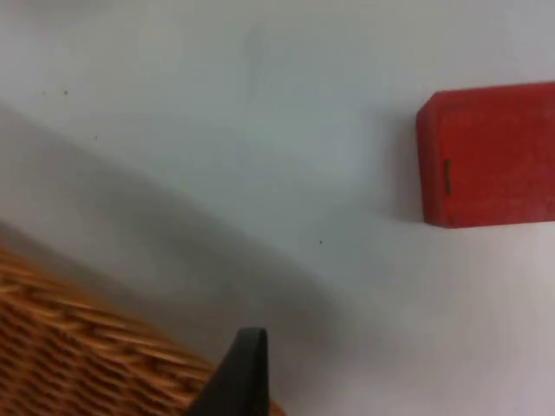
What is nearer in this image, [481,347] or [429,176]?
[429,176]

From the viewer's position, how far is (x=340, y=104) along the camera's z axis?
23.5 cm

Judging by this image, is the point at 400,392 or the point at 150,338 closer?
the point at 150,338

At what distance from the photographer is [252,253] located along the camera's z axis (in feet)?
0.788

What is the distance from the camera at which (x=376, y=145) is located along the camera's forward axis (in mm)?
233

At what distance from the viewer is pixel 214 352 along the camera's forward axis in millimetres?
243

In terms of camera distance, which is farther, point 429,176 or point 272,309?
point 272,309

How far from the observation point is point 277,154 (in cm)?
23.8

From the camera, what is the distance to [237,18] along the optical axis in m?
0.239

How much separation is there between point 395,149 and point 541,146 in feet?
0.210

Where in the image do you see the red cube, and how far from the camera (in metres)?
[487, 157], 0.183 metres

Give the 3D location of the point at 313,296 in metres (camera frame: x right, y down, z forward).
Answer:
(0.014, 0.035, 0.237)

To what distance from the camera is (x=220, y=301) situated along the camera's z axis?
0.795 ft

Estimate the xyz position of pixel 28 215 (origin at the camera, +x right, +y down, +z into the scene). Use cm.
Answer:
(-11.9, -0.1, 25.2)

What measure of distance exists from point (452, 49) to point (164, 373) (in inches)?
6.88

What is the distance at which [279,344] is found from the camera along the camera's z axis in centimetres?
24.0

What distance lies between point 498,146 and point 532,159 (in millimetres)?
12

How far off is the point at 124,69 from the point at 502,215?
0.173 metres
